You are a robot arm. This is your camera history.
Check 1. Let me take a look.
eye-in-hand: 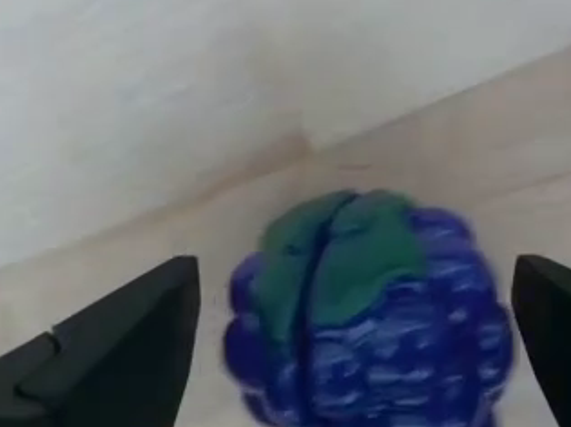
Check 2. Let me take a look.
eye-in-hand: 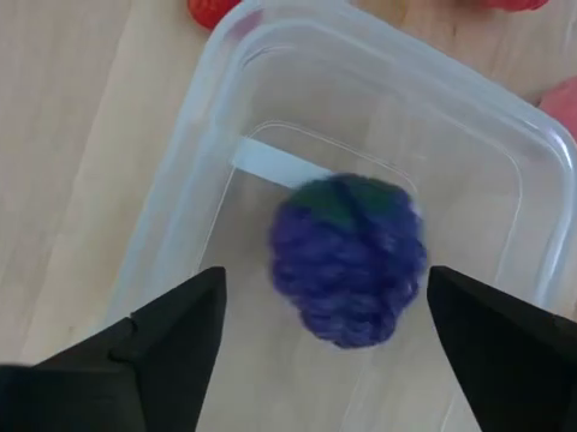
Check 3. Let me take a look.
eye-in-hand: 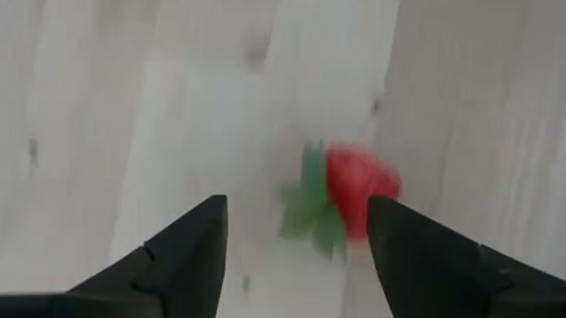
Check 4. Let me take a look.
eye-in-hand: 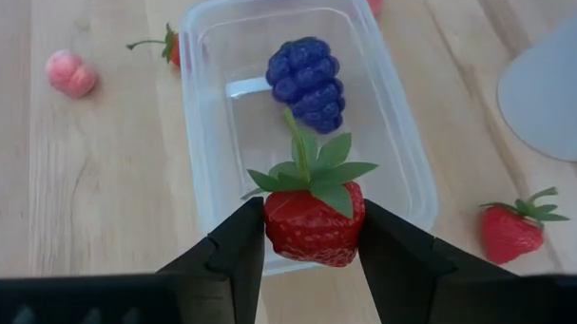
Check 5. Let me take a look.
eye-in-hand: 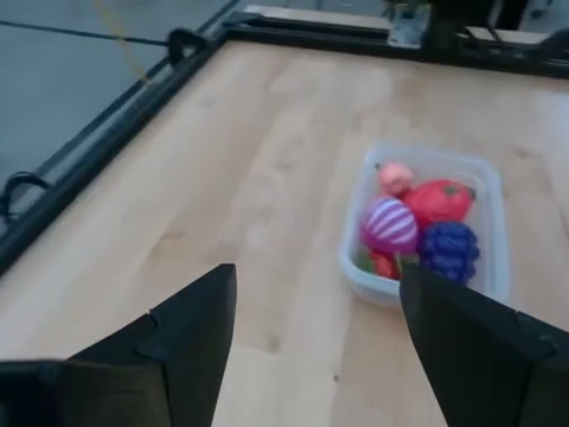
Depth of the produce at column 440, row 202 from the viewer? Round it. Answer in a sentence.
The camera is 13 inches from the produce at column 440, row 202.

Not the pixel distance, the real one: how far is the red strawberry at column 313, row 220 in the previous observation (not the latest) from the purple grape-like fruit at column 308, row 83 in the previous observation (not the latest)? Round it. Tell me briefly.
5 inches

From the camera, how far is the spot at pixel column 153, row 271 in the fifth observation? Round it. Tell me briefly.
Maybe 14 inches.

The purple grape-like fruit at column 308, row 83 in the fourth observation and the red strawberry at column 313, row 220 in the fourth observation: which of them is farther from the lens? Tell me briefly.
The purple grape-like fruit, I'd say.

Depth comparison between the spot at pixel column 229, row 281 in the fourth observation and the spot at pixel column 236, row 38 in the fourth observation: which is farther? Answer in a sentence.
The spot at pixel column 236, row 38 in the fourth observation lies farther out.

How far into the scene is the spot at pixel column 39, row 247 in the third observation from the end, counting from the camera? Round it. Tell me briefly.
About 6 inches from the camera.

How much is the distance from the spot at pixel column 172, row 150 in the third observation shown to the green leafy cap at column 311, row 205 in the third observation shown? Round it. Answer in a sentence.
My estimate is 2 inches.

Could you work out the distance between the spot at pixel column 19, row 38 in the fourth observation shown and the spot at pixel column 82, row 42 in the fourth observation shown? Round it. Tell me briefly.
Approximately 2 inches.

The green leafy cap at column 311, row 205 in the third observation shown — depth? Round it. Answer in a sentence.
The depth is 6 inches.

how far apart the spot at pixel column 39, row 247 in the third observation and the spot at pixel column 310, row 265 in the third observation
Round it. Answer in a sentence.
They're about 4 inches apart.

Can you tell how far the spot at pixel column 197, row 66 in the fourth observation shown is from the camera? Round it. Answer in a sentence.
I'd estimate 7 inches.

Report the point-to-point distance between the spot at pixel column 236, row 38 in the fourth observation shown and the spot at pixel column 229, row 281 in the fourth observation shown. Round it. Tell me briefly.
About 8 inches apart.

